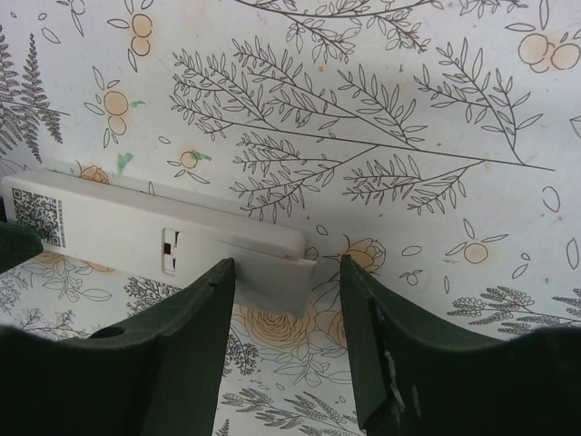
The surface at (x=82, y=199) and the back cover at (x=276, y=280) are 9.6cm apart.
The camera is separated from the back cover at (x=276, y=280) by 14.9cm.
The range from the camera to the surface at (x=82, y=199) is 16.1cm.
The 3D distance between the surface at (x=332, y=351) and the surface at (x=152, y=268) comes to 9.8cm.
